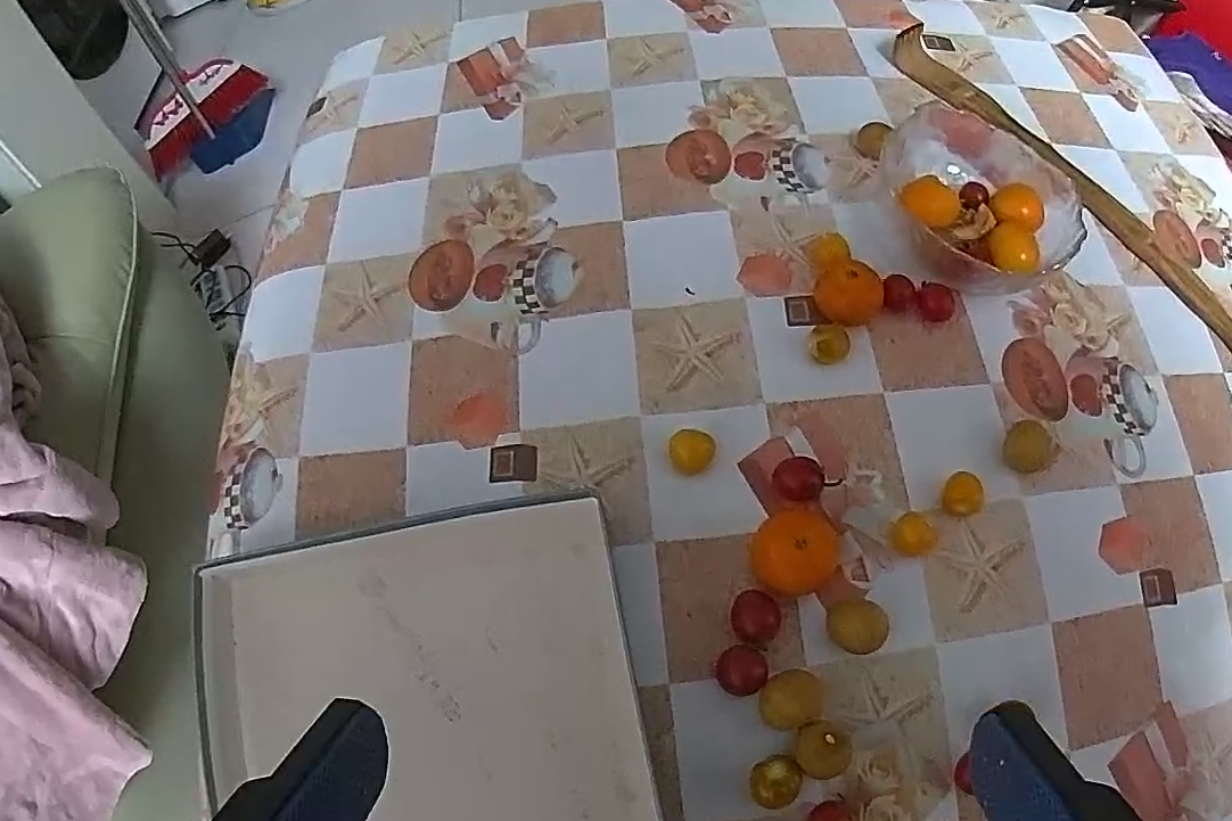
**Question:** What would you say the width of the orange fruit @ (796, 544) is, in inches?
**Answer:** 1.5

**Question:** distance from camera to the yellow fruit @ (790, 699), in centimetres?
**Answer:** 28.6

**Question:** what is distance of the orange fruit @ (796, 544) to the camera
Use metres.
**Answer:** 0.298

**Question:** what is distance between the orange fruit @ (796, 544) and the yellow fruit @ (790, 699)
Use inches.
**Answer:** 2.6

